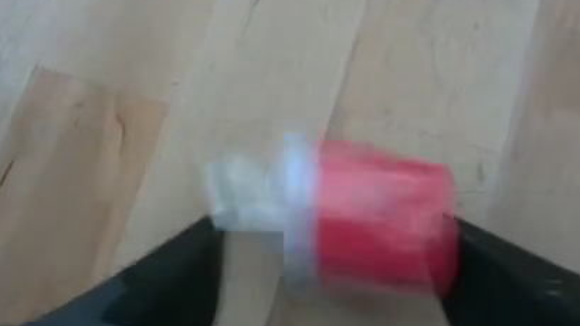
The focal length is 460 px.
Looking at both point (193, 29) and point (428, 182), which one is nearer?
point (428, 182)

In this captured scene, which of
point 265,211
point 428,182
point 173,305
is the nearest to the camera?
point 173,305

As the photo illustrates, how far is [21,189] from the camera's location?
0.130 meters

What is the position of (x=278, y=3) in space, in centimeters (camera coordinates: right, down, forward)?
(-0.3, -4.7, 13.5)

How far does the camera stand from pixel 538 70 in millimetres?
128

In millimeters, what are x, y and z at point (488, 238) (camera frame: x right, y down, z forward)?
(39, 15, 90)

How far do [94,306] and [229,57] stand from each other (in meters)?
0.087

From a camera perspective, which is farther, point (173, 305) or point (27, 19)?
point (27, 19)

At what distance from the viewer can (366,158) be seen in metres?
0.099

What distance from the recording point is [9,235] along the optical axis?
0.128m

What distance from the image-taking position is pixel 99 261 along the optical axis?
12.5 centimetres

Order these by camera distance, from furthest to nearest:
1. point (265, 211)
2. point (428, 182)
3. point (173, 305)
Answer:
point (265, 211), point (428, 182), point (173, 305)

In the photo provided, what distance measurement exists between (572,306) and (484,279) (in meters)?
0.019

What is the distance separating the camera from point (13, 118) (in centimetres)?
13.3

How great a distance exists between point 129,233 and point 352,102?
71mm

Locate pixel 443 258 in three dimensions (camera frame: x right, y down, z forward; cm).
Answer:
(3.1, 1.9, 9.3)

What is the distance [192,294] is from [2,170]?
3.40 inches

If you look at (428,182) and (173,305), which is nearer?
(173,305)

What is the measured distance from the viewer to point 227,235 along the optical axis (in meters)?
0.125

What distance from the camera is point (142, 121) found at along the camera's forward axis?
0.430 feet

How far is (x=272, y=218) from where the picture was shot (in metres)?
0.118

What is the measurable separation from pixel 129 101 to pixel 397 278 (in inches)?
3.49

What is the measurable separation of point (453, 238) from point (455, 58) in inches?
2.34
